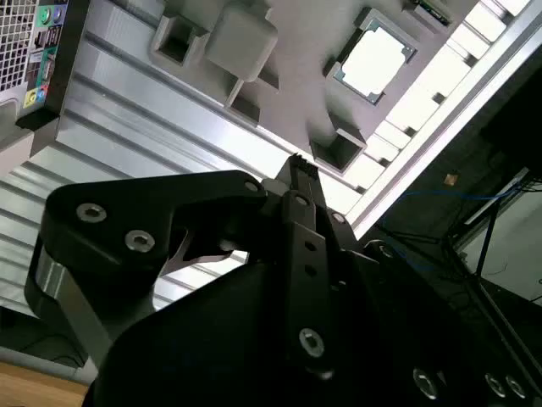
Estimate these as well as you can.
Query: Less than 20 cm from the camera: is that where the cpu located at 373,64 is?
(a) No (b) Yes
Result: a
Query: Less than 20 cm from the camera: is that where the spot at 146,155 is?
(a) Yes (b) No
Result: b
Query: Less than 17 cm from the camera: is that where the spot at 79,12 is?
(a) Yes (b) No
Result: b
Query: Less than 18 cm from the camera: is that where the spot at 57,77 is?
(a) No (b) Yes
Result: a
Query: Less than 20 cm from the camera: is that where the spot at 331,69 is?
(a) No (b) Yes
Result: a
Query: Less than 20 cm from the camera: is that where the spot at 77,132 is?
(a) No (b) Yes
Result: a
